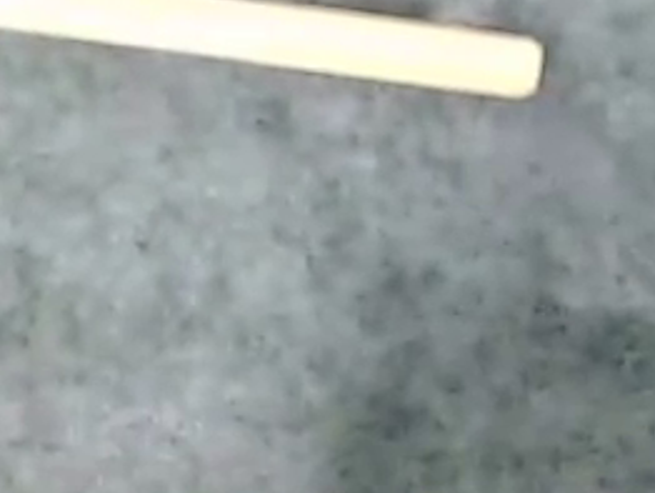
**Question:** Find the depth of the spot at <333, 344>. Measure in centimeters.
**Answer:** 12 centimeters

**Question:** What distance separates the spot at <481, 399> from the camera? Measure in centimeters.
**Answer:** 12 centimeters

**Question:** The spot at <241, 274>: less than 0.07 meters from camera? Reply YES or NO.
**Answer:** NO

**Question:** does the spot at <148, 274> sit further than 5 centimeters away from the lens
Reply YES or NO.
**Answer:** YES

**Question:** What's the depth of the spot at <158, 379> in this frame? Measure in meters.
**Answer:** 0.12 meters

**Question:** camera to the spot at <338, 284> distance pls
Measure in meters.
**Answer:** 0.12 meters

